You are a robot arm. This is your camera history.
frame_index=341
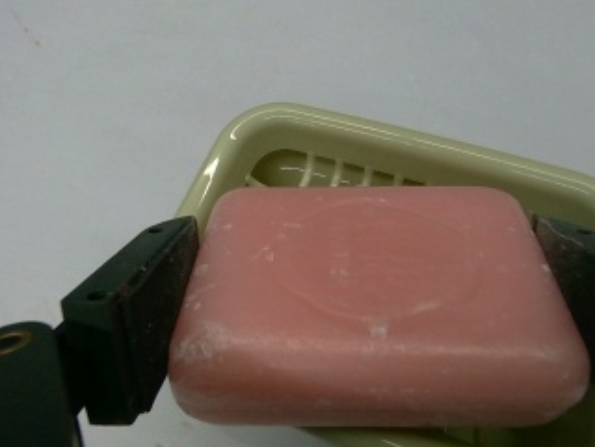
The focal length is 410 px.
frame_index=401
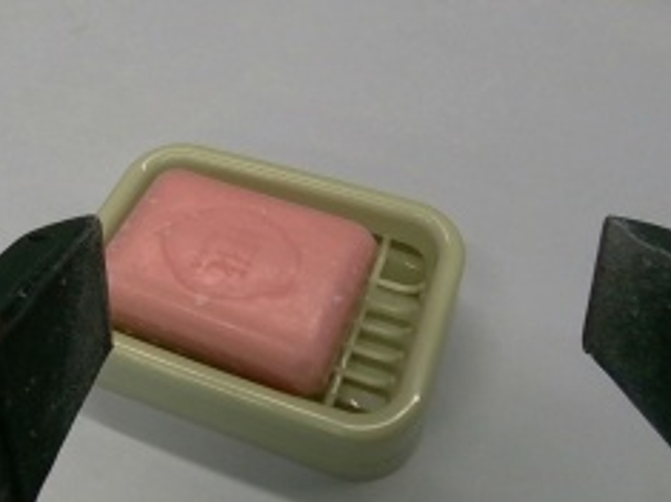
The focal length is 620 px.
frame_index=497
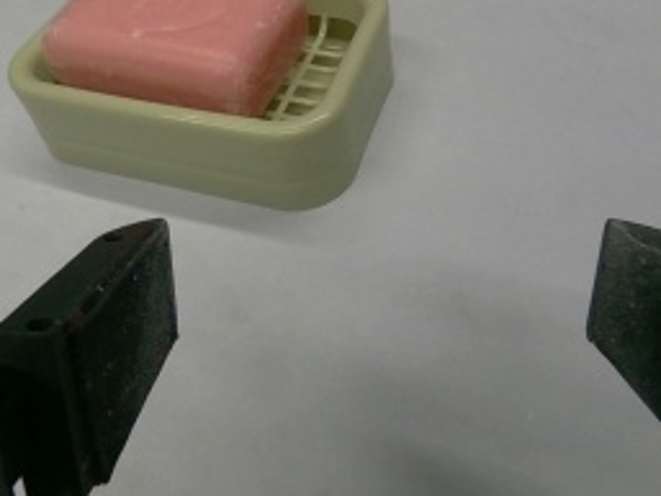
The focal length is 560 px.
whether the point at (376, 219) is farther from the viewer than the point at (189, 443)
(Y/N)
Y
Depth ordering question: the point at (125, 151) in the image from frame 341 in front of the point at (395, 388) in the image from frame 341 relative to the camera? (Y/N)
N
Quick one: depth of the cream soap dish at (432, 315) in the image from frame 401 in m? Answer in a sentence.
From where the picture was taken, the cream soap dish at (432, 315) in the image from frame 401 is about 0.187 m away.
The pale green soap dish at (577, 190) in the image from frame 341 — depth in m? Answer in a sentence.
The pale green soap dish at (577, 190) in the image from frame 341 appears at a camera distance of 0.103 m.
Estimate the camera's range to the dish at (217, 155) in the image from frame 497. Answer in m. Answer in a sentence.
The photo places the dish at (217, 155) in the image from frame 497 at a depth of 0.173 m.
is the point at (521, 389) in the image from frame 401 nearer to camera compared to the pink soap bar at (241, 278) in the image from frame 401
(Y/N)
N
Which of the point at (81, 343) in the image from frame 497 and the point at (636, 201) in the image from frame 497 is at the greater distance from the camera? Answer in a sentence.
Measured from the camera, the farther of the point at (81, 343) in the image from frame 497 and the point at (636, 201) in the image from frame 497 is the point at (636, 201) in the image from frame 497.
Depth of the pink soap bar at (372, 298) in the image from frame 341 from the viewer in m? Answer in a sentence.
The estimated depth of the pink soap bar at (372, 298) in the image from frame 341 from the camera is 0.072 m.
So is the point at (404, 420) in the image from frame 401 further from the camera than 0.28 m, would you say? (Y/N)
N
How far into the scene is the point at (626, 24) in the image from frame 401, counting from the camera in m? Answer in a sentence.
The distance between the lens and the point at (626, 24) in the image from frame 401 is 0.315 m.
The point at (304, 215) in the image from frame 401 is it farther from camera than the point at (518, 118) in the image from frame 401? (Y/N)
N
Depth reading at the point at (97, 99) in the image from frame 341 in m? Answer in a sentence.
Seen from the camera, the point at (97, 99) in the image from frame 341 lies at a depth of 0.187 m.
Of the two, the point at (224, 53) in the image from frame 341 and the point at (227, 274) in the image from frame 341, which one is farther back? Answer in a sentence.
Of the point at (224, 53) in the image from frame 341 and the point at (227, 274) in the image from frame 341, the one sitting further away is the point at (224, 53) in the image from frame 341.
